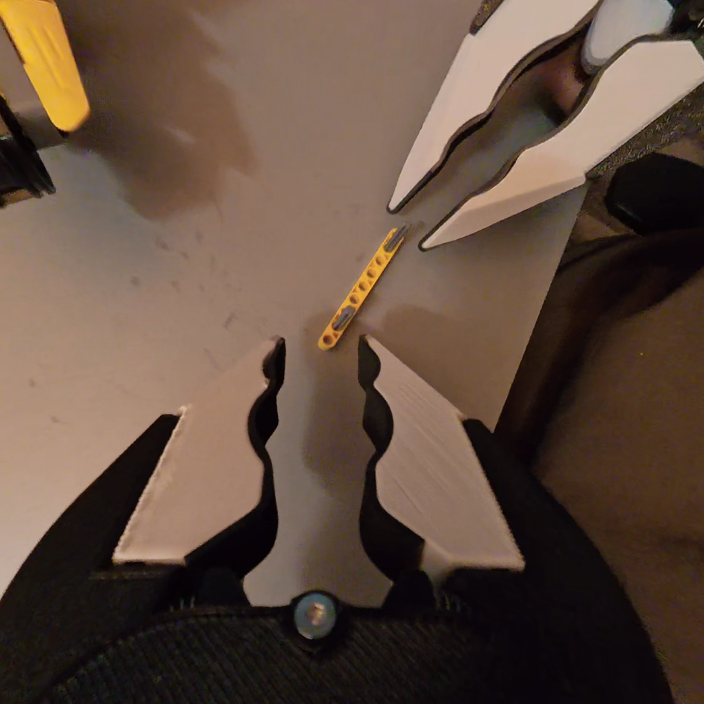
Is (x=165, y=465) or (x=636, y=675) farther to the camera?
(x=165, y=465)

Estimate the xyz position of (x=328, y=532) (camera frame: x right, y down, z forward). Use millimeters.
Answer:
(-12, 84, 163)

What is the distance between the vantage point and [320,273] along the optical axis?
18.7cm

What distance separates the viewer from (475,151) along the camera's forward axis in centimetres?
22.3

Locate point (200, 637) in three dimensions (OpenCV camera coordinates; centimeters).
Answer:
(-2.0, 3.8, 4.5)

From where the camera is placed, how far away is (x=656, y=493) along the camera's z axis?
6.00 inches

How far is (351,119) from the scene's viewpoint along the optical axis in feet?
0.68

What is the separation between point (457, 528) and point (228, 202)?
17.4 cm

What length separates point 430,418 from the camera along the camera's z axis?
9.6cm

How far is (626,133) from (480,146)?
0.291 ft

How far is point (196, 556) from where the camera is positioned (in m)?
0.06

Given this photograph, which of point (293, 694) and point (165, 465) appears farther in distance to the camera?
point (165, 465)

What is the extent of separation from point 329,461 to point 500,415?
4.08 inches

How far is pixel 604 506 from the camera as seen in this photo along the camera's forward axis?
6.31 inches

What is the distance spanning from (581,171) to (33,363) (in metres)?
0.23

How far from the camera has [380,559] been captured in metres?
0.07

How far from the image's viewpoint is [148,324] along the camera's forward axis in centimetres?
16.1

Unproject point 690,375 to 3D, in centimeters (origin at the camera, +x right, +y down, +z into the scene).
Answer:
(13.8, 1.1, 16.5)

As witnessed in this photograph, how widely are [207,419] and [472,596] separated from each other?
68 millimetres

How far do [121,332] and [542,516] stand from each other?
168mm
